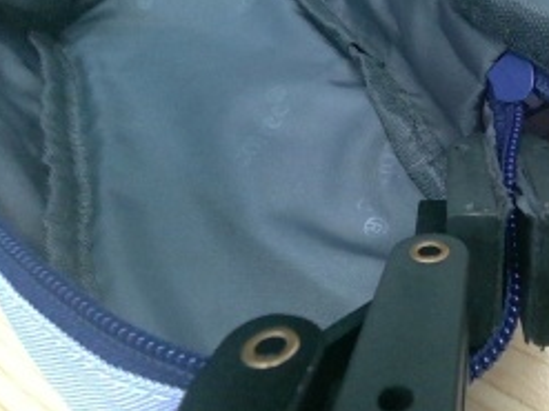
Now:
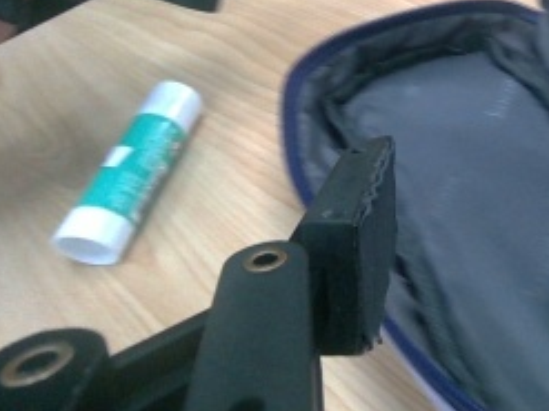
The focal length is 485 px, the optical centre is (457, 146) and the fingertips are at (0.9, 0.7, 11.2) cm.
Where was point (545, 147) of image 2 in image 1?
[284, 42]
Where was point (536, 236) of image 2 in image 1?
[239, 136]
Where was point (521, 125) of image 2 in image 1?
[262, 21]
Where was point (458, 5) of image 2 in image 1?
out of view
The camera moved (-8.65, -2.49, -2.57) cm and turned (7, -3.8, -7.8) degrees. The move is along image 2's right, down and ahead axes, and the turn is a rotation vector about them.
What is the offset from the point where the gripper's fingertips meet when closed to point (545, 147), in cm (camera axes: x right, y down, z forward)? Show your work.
Same point in image 1: (284, 42)
Lens distortion: small
With the camera's turn undone = (284, 42) rotated by (-7, 3.8, 7.8) degrees = (334, 85)
Shift in x = 334 - 545 = -211 px
Pixels from centre = 334 - 457 = -123 px
Depth = (focal length * move right - pixels from centre * move ahead) / shift = (485 * (-8.65) - (-123) * (-2.57)) / (-211) = (-4195.25 - 316.11) / (-211) = -4511.36 / (-211) = 21.4 cm
Right of the camera = (x - centre x) * depth / focal length = (545 - 457) * 21.4 / 485 = 3.9 cm
Down from the camera = (y - centre y) * depth / focal length = (147 - 146) * 21.4 / 485 = 0.0 cm
From the fingertips = (right, down, depth) - fingertips = (3.9, 0.0, 21.4) - (0.9, 0.7, 11.2) = (3.0, -0.7, 10.2) cm
Between the fingers? no
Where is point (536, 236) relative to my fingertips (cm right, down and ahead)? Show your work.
Same point in image 1: (239, 136)
Lens distortion: small
With the camera's turn undone = (239, 136) rotated by (-7, 3.8, 7.8) degrees = (276, 168)
Shift in x = 276 - 536 = -260 px
Pixels from centre = 276 - 457 = -181 px
Depth = (focal length * move right - pixels from centre * move ahead) / shift = (485 * (-8.65) - (-181) * (-2.57)) / (-260) = (-4195.25 - 465.17) / (-260) = -4660.42 / (-260) = 17.9 cm
Right of the camera = (x - centre x) * depth / focal length = (536 - 457) * 17.9 / 485 = 2.9 cm
Down from the camera = (y - centre y) * depth / focal length = (236 - 146) * 17.9 / 485 = 3.3 cm
From the fingertips = (right, down, depth) - fingertips = (2.9, 3.3, 17.9) - (0.9, 0.7, 11.2) = (2.0, 2.6, 6.7) cm
Between the fingers? no
